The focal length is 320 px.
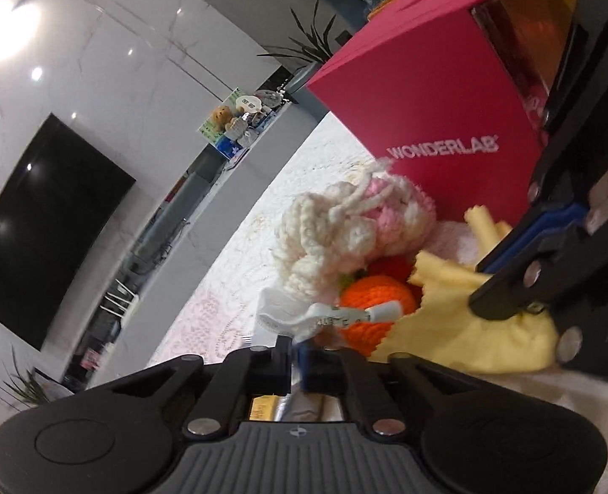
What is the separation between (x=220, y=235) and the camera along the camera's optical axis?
155.8 centimetres

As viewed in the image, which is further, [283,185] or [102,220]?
[102,220]

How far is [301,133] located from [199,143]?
57.9cm

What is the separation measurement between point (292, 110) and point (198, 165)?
2.025 feet

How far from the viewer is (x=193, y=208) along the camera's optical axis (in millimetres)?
1695

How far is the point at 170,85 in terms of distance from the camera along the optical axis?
151.2 centimetres

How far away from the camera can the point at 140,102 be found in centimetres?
145.4

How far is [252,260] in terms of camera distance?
1.180 ft

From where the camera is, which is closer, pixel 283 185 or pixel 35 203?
pixel 283 185

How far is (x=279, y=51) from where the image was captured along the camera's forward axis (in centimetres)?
174.1

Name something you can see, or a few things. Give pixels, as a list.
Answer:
- white mesh bag [280,315]

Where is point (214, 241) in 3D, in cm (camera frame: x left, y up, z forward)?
(44.9, 3.2, 155.2)

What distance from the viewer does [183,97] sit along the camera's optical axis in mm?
1562

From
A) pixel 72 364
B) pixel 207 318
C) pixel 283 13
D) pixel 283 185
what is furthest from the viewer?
pixel 283 13

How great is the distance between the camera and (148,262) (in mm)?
1636

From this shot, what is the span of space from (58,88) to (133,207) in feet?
2.939

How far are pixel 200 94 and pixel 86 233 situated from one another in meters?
1.007

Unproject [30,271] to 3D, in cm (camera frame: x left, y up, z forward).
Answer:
(148.9, -11.6, 122.9)
